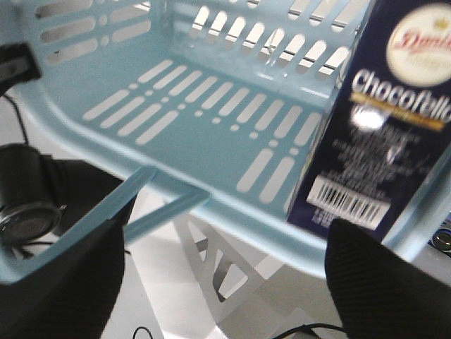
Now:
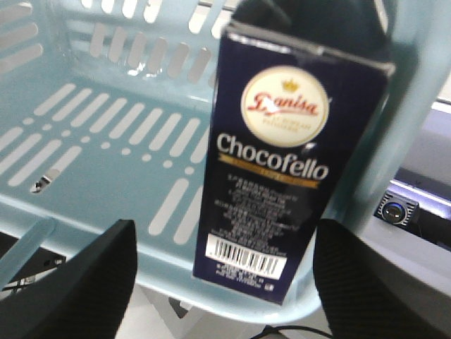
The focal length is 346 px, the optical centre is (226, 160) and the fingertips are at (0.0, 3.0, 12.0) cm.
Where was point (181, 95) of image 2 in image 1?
[267, 78]
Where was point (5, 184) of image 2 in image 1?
[115, 133]
